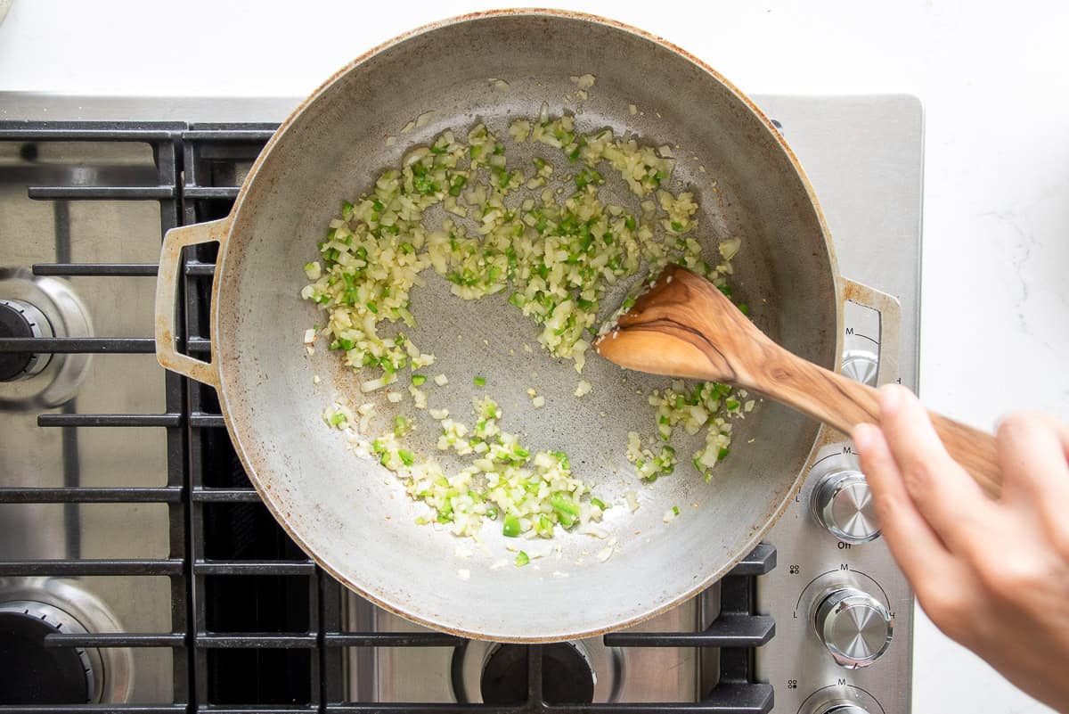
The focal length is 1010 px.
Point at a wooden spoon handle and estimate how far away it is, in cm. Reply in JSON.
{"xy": [865, 407], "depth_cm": 47.5}
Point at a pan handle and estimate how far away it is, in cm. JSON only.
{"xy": [169, 299], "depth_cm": 52.5}
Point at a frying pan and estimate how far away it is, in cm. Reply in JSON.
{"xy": [497, 332], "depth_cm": 64.6}
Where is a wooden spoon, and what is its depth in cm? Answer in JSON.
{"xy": [758, 365], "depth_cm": 53.2}
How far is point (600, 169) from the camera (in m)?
0.645
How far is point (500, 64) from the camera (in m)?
0.613
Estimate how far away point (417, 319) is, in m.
0.648
